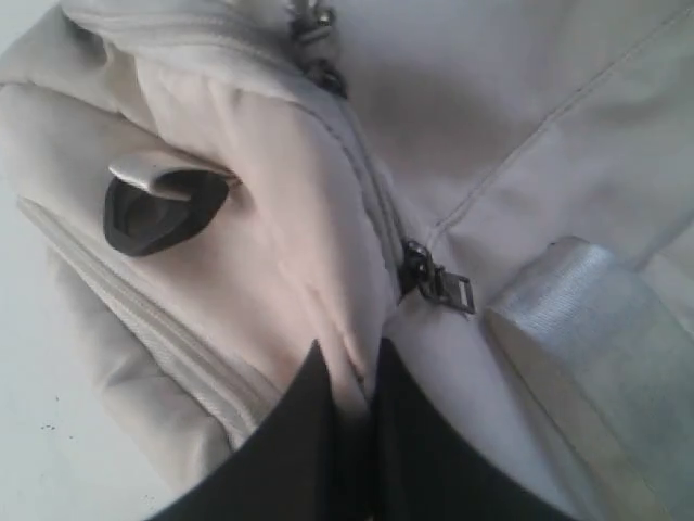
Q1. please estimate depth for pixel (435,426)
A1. Around 8.1 cm.

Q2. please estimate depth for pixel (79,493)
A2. Around 29.9 cm.

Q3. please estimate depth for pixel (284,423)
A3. Around 8.2 cm.

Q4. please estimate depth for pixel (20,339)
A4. Around 34.0 cm.

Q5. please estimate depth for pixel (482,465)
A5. Around 6.9 cm.

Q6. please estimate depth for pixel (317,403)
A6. Around 8.8 cm.

